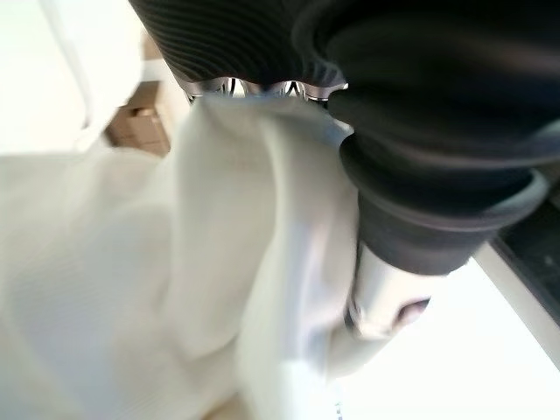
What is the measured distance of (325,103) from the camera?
0.281 feet

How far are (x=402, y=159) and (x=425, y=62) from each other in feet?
0.07

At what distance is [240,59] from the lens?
7.6cm

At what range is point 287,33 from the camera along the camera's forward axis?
0.07 metres

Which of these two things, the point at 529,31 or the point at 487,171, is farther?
the point at 487,171

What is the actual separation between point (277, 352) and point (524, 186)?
3.09 inches

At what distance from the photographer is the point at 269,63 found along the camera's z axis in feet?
0.25

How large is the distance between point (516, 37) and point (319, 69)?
0.149 feet

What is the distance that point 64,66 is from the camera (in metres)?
0.69

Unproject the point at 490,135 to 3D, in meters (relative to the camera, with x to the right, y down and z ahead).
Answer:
(0.035, -0.016, 0.048)

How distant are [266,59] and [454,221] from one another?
63 millimetres

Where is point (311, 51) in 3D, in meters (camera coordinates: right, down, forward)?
(0.005, -0.039, 0.062)

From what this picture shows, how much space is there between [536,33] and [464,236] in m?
0.05

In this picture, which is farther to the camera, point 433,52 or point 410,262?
point 410,262

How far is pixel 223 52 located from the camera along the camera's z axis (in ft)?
0.25

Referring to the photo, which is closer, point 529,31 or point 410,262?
point 529,31

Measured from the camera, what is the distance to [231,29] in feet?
0.22

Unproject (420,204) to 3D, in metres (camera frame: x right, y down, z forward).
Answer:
(0.031, -0.005, 0.065)

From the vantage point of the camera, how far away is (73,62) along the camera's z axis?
0.72 metres

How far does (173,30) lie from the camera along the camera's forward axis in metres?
0.07
